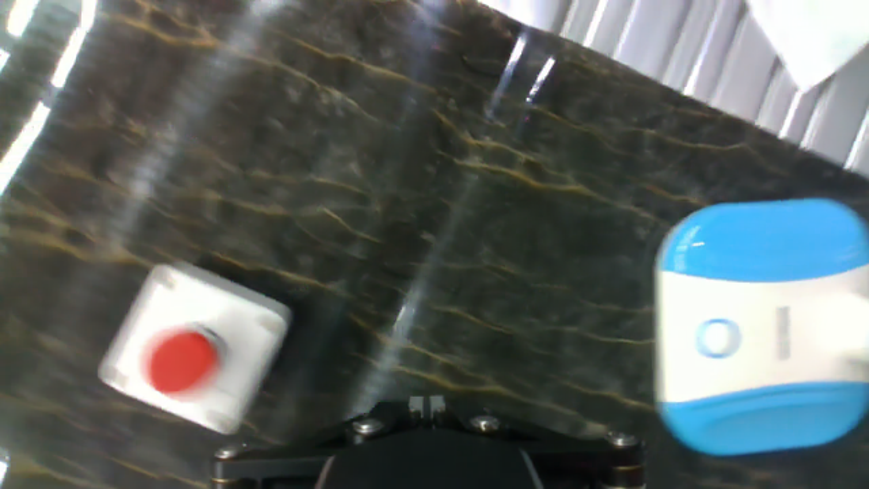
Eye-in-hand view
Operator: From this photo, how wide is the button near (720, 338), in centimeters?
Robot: 2.9 centimeters.
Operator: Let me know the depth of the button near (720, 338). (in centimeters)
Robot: 40.9 centimeters.
